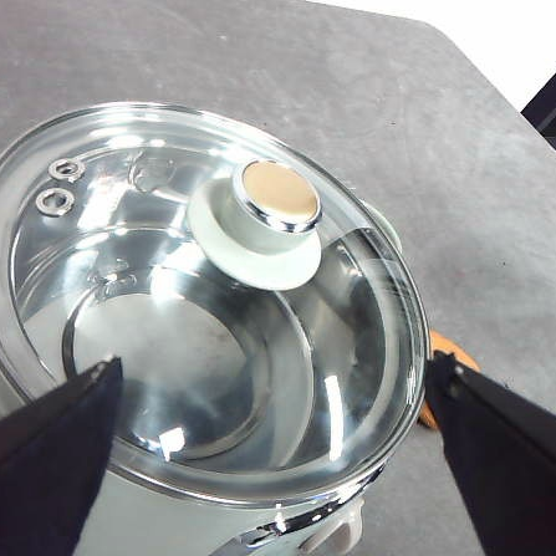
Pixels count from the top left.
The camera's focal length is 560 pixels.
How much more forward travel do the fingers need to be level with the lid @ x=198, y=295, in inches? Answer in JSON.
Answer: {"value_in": 9.3}
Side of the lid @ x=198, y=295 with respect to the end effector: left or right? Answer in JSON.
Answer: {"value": "left"}
